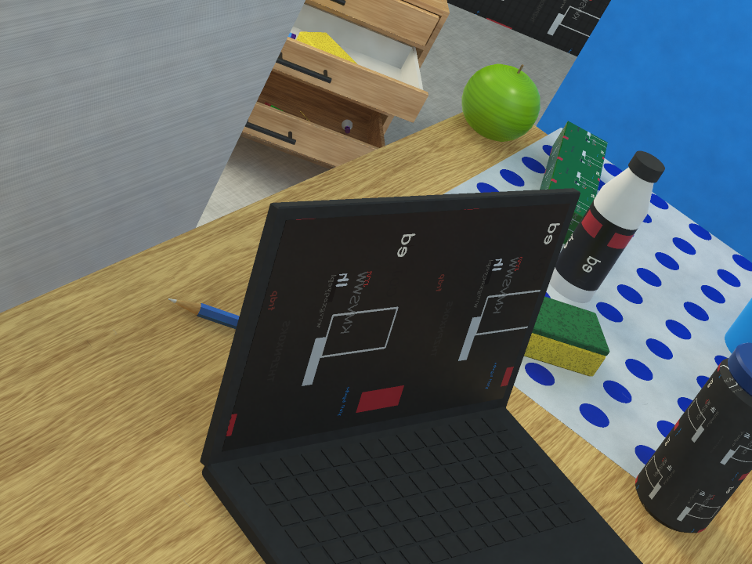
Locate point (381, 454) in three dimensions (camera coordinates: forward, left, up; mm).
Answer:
(1145, -4, -123)

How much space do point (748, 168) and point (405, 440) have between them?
0.918 m

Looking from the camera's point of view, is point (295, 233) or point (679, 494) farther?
point (679, 494)

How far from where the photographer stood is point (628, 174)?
1429mm

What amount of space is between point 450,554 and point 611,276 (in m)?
0.535

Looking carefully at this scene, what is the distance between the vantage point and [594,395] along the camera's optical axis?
1.367 meters

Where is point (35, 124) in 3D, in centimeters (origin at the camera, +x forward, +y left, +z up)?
(154.0, 32.7, 15.2)

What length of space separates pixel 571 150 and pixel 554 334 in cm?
36.1

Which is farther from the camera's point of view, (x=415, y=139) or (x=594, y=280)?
(x=415, y=139)

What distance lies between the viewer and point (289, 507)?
3.460 ft

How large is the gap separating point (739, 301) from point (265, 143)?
184.4 centimetres

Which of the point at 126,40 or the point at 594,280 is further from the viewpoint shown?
the point at 126,40

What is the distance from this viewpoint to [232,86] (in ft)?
6.103

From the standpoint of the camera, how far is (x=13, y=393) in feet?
3.418

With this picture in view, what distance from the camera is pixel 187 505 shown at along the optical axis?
1032mm

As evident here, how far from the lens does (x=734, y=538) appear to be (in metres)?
1.289

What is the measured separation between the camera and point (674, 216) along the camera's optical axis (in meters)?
1.738

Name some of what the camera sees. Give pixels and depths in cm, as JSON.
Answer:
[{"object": "laptop", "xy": [397, 388], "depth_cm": 115.7}, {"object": "bottle", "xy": [605, 229], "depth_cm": 144.2}]
